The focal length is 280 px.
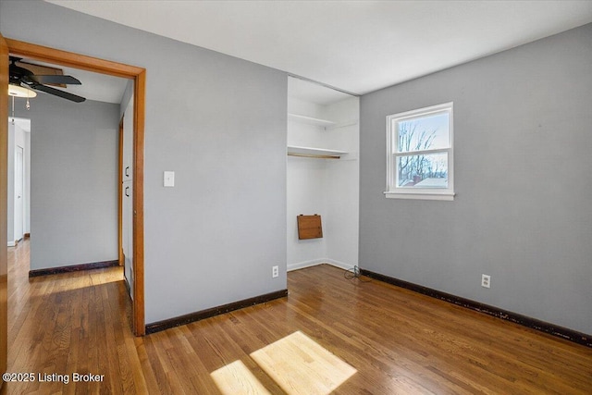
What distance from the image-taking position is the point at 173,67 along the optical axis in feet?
8.14

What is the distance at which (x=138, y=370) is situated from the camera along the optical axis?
1.88m

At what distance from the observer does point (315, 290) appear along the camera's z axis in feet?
11.2

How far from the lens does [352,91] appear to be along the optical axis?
152 inches

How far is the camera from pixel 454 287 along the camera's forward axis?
3037mm

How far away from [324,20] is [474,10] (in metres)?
1.09

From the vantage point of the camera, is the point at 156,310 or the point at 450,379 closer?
the point at 450,379

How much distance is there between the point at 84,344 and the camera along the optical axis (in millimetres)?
2170

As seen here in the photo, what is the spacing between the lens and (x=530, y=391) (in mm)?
1703

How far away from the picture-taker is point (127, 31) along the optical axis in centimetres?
227

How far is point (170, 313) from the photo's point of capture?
2.48 m

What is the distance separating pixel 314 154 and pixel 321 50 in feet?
5.42

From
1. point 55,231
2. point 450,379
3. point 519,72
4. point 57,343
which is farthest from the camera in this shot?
point 55,231

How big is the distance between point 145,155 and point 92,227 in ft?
9.00

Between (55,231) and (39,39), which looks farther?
(55,231)

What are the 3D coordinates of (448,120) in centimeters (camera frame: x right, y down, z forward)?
(170, -86, 317)

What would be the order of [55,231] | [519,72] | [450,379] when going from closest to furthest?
[450,379] < [519,72] < [55,231]

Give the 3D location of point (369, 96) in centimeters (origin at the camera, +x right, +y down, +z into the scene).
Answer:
(102, -140, 393)

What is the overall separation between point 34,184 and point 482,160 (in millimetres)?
5532

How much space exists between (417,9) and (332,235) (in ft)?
10.3

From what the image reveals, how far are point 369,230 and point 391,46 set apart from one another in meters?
2.27

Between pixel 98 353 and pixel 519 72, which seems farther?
pixel 519 72

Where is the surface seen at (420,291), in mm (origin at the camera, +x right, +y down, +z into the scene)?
(1462, 1109, 3336)
